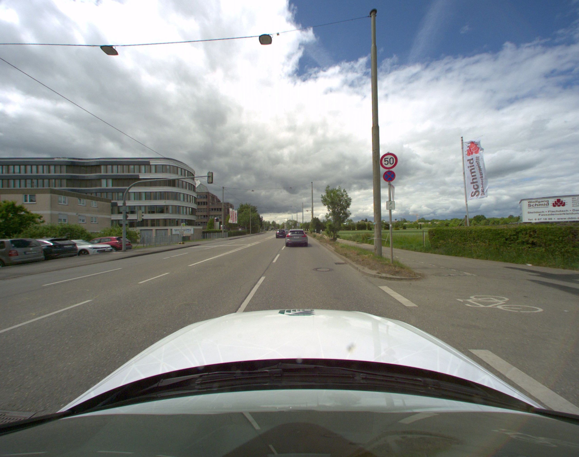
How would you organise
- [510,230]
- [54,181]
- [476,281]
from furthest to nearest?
[54,181]
[510,230]
[476,281]

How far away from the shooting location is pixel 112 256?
15.0 metres

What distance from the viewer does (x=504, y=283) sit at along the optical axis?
629 cm

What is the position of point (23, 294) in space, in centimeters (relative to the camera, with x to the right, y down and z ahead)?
(-732, 180, 588)

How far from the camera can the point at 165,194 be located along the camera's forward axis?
55661mm

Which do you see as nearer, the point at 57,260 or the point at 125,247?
the point at 57,260

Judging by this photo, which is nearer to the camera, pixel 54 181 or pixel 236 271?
pixel 236 271

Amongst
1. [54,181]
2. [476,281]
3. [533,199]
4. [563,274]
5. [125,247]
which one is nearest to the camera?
[476,281]

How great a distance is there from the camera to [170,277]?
7.11 metres

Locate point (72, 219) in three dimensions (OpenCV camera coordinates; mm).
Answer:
(-35866, -1294, 35110)

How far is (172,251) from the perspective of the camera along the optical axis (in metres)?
19.3

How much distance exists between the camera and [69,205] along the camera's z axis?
34660 mm

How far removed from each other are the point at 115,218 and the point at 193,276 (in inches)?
2491

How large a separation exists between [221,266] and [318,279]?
4592mm

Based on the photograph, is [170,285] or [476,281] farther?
[476,281]

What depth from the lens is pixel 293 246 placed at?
19060 millimetres

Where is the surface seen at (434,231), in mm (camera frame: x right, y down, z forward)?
(10504, 333, 16123)

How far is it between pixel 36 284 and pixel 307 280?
8858mm

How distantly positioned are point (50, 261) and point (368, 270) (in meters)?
17.1

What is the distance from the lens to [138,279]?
22.7 ft

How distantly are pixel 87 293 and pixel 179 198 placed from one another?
58389 mm

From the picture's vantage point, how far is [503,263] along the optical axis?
399 inches

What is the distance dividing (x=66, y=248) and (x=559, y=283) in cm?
2352
